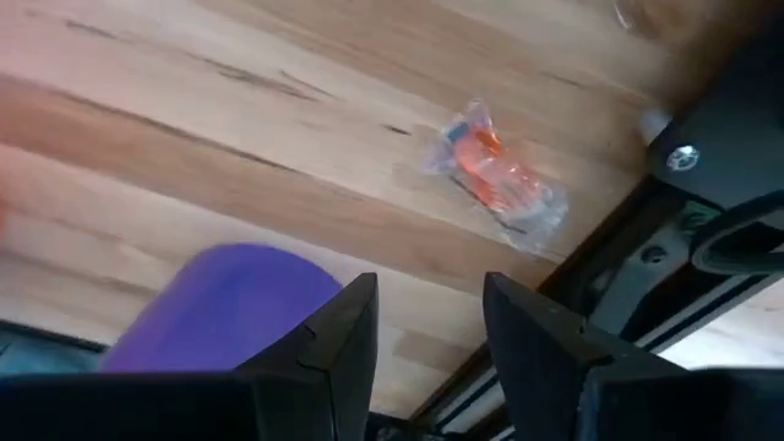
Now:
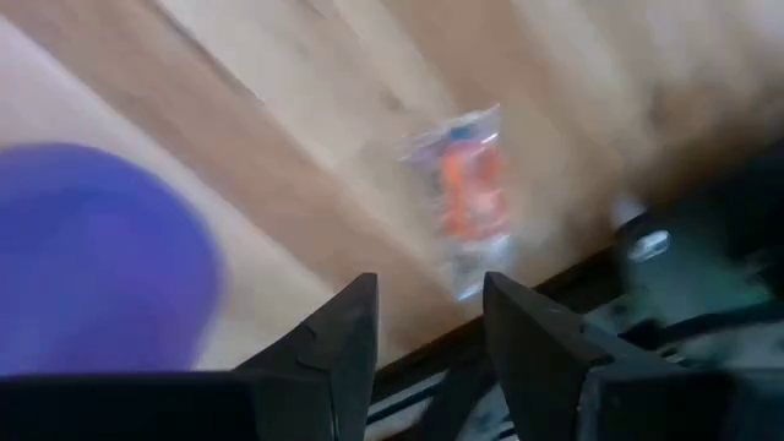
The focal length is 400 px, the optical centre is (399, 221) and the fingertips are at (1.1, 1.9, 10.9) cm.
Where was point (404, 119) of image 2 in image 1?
[412, 137]
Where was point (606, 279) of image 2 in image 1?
[662, 194]
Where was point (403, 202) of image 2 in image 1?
[444, 199]
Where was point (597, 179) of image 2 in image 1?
[610, 107]
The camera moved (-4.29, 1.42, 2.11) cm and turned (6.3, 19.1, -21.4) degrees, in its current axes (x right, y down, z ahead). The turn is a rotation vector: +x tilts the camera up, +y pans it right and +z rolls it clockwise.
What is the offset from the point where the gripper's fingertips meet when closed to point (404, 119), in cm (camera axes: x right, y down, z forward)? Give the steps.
Same point in image 1: (412, 137)
Lens distortion: small
Without the rotation = (412, 137) rotated by (-6.3, -19.1, 21.4) degrees = (302, 165)
Shift in x = 302 − 404 = -102 px
Pixels from centre = 302 − 399 = -97 px
Depth = (focal length × move right − pixels from centre × move ahead) ÷ shift = (400 × (-4.29) − (-97) × 2.11) ÷ (-102) = (-1716 − (-204.67)) ÷ (-102) = -1511.33 ÷ (-102) = 14.8 cm
Right of the camera = (x − centre x) × depth ÷ focal length = (404 − 399) × 14.8 ÷ 400 = 0.2 cm
Down from the camera = (y − centre y) × depth ÷ focal length = (119 − 221) × 14.8 ÷ 400 = -3.8 cm
From the fingertips = (right, down, depth) − fingertips = (0.2, -3.8, 14.8) − (1.1, 1.9, 10.9) = (-0.9, -5.7, 3.9) cm
Would closing now pinch that exact spot? no
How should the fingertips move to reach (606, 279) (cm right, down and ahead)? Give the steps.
Same point in image 1: (662, 194)
Lens distortion: small
Without the rotation = (662, 194) rotated by (-6.3, -19.1, 21.4) degrees = (490, 301)
Shift in x = 490 − 606 = -116 px
Pixels from centre = 490 − 399 = 91 px
Depth = (focal length × move right − pixels from centre × move ahead) ÷ shift = (400 × (-4.29) − 91 × 2.11) ÷ (-116) = (-1716 − 192.01) ÷ (-116) = -1908.01 ÷ (-116) = 16.4 cm
Right of the camera = (x − centre x) × depth ÷ focal length = (606 − 399) × 16.4 ÷ 400 = 8.5 cm
Down from the camera = (y − centre y) × depth ÷ focal length = (279 − 221) × 16.4 ÷ 400 = 2.4 cm
From the fingertips = (right, down, depth) − fingertips = (8.5, 2.4, 16.4) − (1.1, 1.9, 10.9) = (7.4, 0.5, 5.5) cm
Would closing now pinch that exact spot? no
